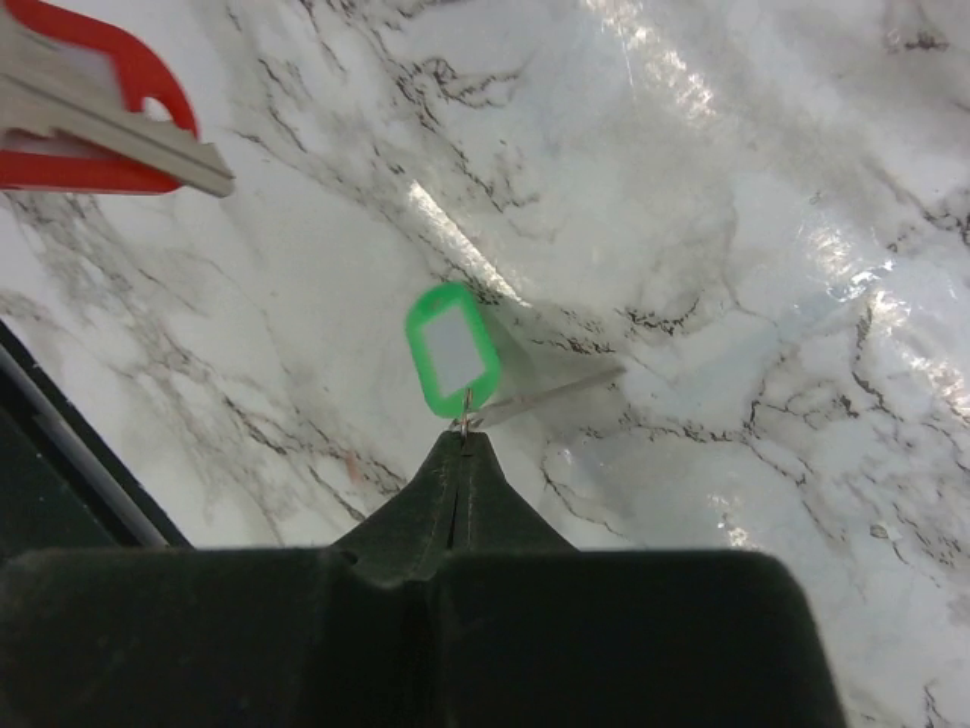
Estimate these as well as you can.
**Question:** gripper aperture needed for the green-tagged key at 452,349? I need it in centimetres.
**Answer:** 2 centimetres

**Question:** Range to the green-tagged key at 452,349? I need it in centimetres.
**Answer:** 16 centimetres

